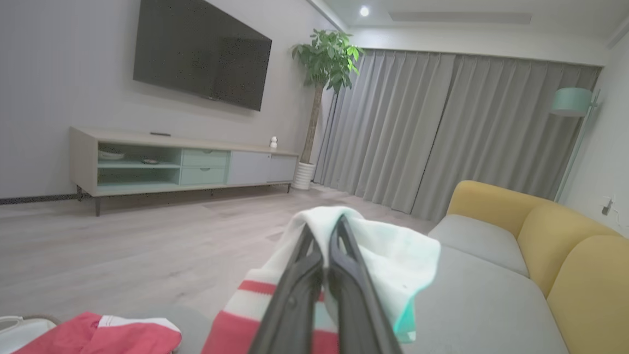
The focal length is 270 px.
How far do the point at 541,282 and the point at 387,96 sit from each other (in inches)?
119.16

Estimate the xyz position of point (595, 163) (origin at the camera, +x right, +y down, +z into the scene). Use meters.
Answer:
(2.255, -0.116, 2.018)

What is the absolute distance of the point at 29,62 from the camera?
1.523 meters

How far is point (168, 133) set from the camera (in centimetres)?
232.2

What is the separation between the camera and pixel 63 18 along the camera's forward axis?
1599mm

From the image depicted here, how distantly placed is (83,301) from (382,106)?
366.7cm

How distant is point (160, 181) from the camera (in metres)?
2.096

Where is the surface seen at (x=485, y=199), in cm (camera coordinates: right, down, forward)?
(159.6, 21.0, 244.0)

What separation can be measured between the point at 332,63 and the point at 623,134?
2.736 meters

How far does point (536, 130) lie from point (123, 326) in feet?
12.521

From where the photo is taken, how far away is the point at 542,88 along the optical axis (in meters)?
2.893

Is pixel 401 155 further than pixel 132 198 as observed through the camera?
Yes

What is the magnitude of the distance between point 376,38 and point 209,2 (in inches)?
93.12

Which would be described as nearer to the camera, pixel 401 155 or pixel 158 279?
pixel 158 279

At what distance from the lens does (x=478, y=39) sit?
319.9 centimetres

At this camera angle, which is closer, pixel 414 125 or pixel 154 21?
pixel 154 21

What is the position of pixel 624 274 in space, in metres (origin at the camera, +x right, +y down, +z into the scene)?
(0.929, 0.287, 0.707)

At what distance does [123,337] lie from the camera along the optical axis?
0.407 metres

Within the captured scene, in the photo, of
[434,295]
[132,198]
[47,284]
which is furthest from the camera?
[132,198]

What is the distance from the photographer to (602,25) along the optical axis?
242.0 cm

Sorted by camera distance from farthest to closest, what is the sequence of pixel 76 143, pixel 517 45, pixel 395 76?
pixel 395 76 → pixel 517 45 → pixel 76 143

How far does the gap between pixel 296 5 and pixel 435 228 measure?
112.12 inches

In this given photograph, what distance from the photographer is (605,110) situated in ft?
7.243
